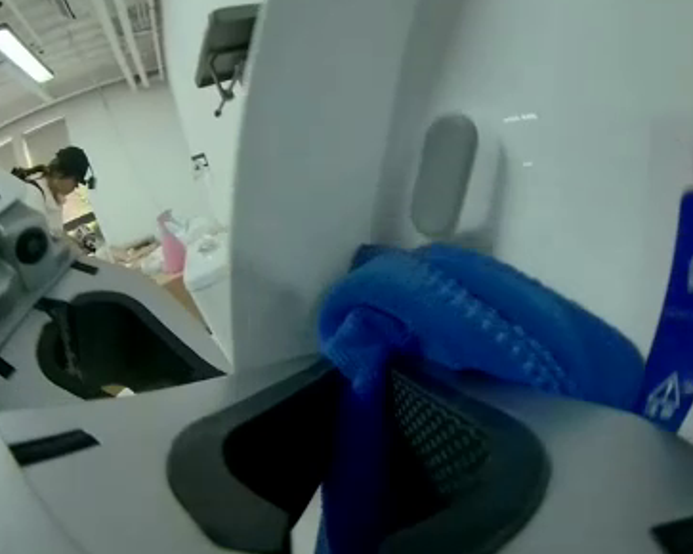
I need the actual distance from the cloth at column 476, row 319 to pixel column 312, row 134, not the on-screen one. Use centimeters. Leave out the unit.
8.2
From where this photo was taken, how far away is the rubber bumper at column 441, row 172, in centimeters? Leave out the unit.
9.0
What's the as-the-crow-flies distance from the rubber bumper at column 441, row 172 to pixel column 138, row 163, in centimeters? Leave out the unit.
476.7
What distance is pixel column 359, row 407 from the camera at, in centimeters? Leave out the unit.
10.5
Could you check if the cloth at column 476, row 319 is closer to the camera than 4cm?
No
